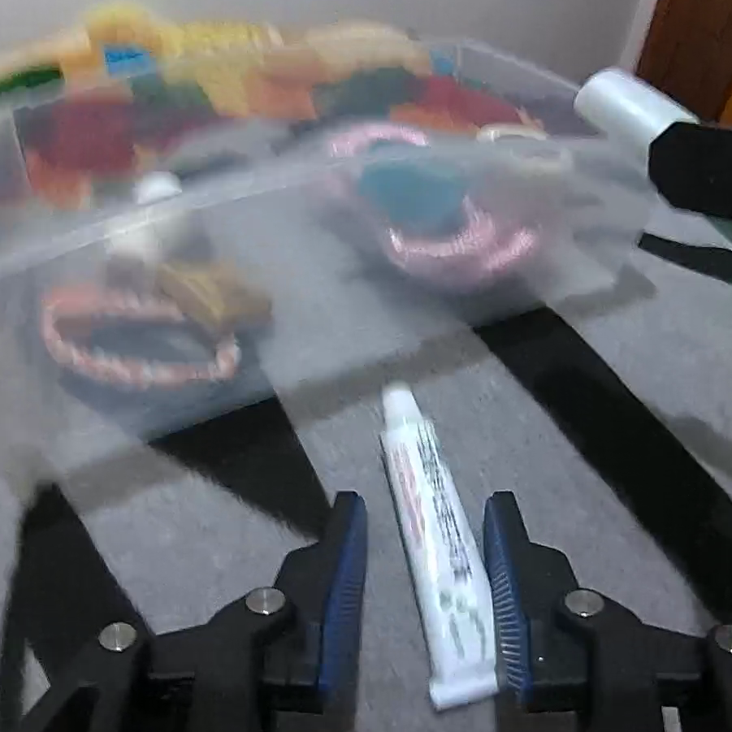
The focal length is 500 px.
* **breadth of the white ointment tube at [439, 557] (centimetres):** 1.7
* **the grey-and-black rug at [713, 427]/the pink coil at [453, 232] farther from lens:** grey-and-black rug
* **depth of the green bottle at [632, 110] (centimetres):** 8.9
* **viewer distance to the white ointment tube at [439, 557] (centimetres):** 11.2
